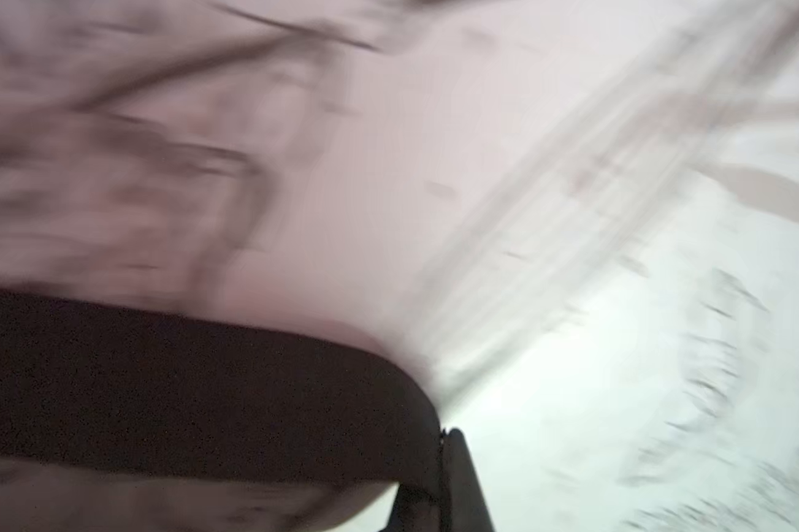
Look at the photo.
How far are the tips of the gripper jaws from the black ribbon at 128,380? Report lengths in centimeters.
6.4
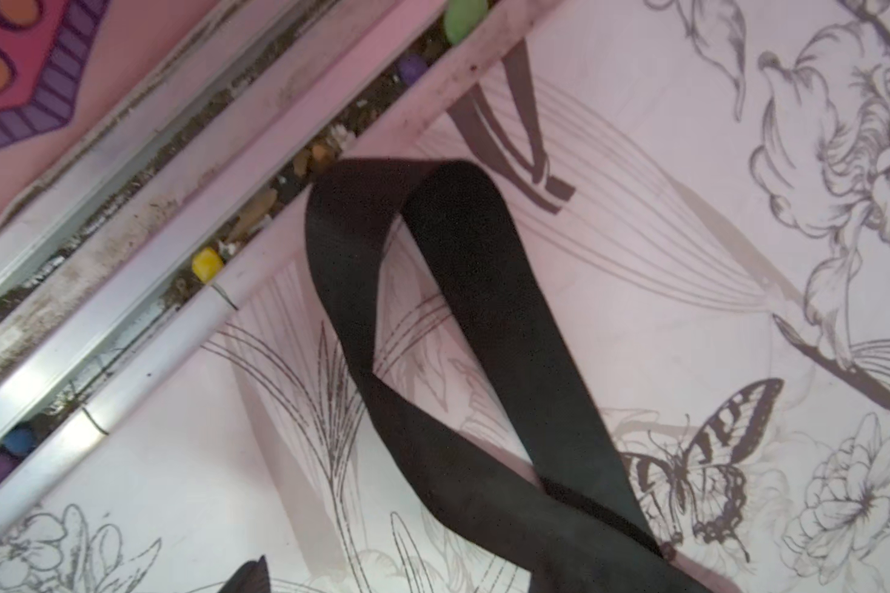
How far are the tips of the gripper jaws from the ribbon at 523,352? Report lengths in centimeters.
6.9
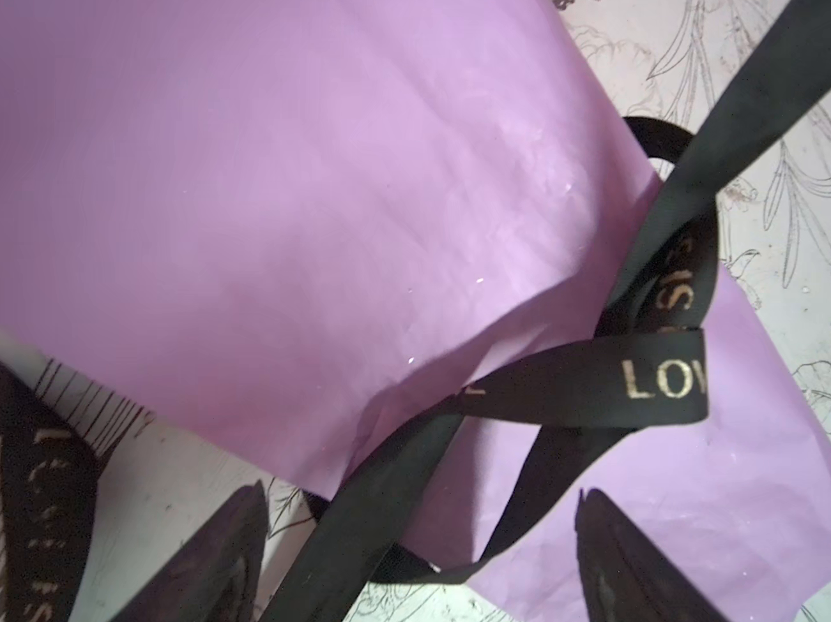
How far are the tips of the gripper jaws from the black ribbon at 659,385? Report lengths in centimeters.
7.2
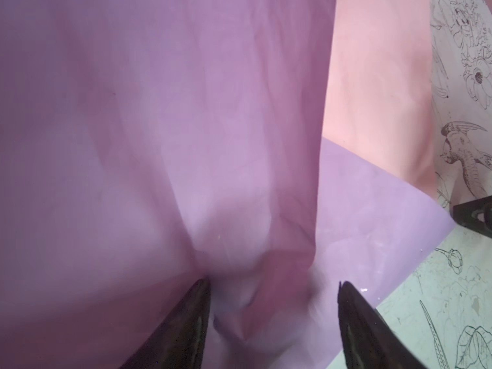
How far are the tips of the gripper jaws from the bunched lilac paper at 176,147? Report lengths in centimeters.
7.5
